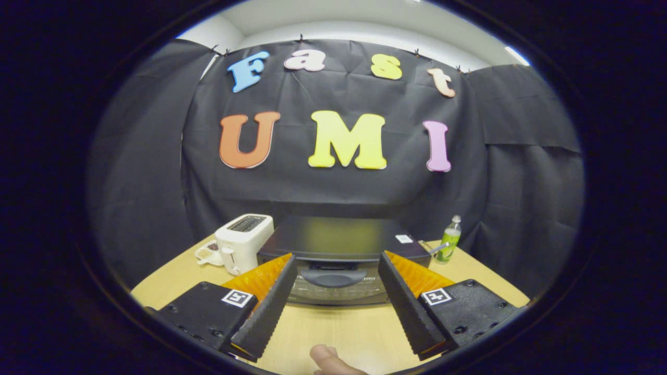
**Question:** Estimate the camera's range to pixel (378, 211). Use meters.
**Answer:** 0.693

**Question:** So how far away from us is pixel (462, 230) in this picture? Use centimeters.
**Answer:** 75.0

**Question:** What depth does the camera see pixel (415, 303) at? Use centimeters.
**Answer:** 6.1

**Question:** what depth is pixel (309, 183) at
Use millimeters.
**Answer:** 671

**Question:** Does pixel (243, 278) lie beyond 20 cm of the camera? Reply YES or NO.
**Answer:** NO

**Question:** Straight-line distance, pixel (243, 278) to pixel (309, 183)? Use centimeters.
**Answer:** 59.5

